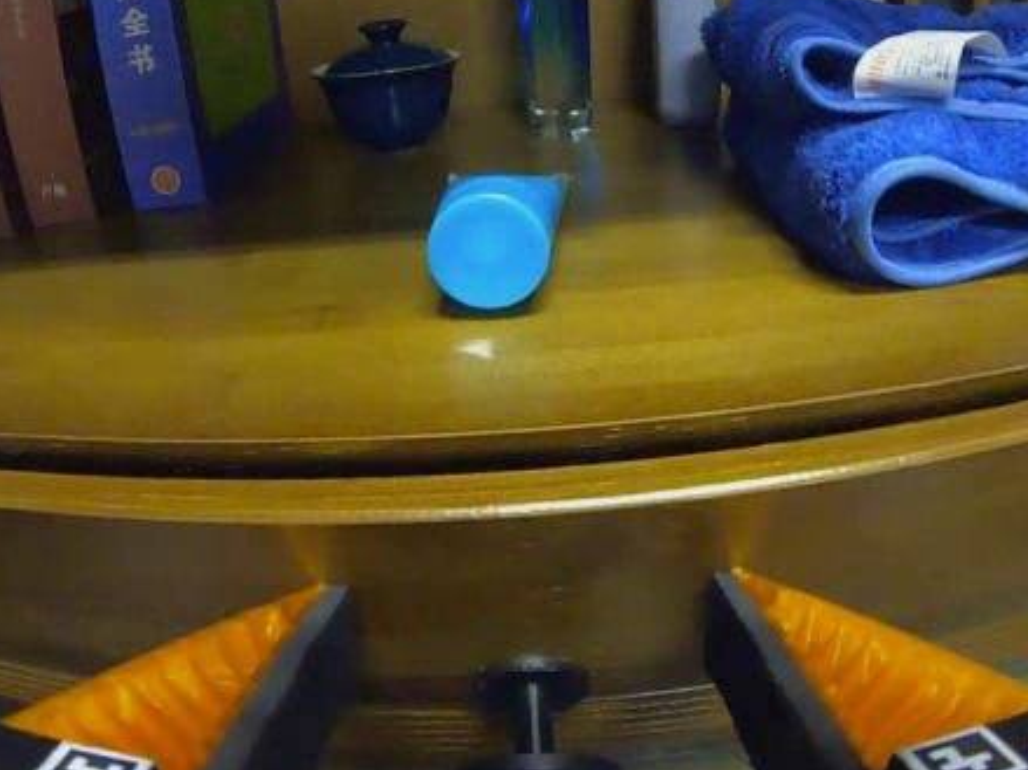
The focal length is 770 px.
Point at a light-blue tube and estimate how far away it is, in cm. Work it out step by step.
Pixel: (499, 237)
Opposite edges: (427, 240), (550, 247)
Size in pixels = √((550 − 427)² + (247 − 240)²) = 123 px
Real size ≈ 3.1 cm
Distance from the camera = focal length × real size ÷ size in pixels = 770 × 3.1 ÷ 123 = 19.4 cm
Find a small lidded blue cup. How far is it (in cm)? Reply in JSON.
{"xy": [387, 87], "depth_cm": 35.5}
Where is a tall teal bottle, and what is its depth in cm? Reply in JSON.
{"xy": [549, 8], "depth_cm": 37.2}
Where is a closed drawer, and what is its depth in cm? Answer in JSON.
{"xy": [998, 541], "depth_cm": 13.1}
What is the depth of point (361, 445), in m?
0.139
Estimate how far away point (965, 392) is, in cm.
13.9
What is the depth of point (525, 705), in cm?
13.0
